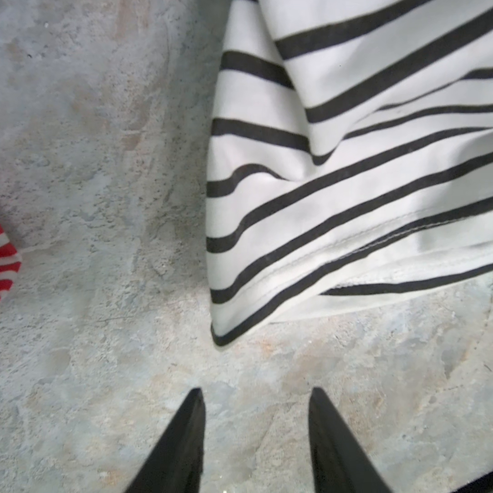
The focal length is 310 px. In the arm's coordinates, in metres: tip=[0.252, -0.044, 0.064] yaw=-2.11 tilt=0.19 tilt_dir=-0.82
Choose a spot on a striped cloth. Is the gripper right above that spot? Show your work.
Striped cloth: at (454, 104)
Going straight down, the gripper lands at: (246, 297)
Error right in the image: about 0.082 m
Error up in the image: about 0.084 m
Image right, in the arm's axes = (cos(yaw), sin(yaw)) = (cos(-2.11), sin(-2.11)) = (-0.513, -0.858)
Image up, in the arm's axes = (-sin(yaw), cos(yaw)) = (0.858, -0.513)
Move = error right * image right + error up * image up = 0.082 * (-0.513, -0.858) + 0.084 * (0.858, -0.513) = (0.030, -0.113) m
New position = tip + move = (0.252, -0.044) + (0.030, -0.113) = (0.282, -0.157) m
Length of the move = sqrt(0.030^2 + (-0.113)^2) = 0.117 m
Lined up (within 0.02 m)? 0.117 >= 0.02, so no
